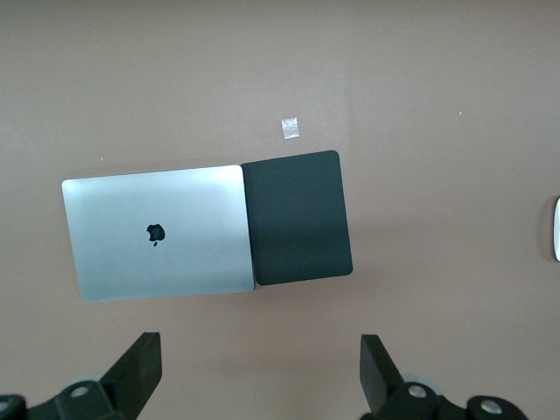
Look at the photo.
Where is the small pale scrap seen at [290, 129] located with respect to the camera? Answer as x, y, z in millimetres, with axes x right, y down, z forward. [13, -134, 535]
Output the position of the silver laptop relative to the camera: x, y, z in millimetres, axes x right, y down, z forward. [-206, 33, 552]
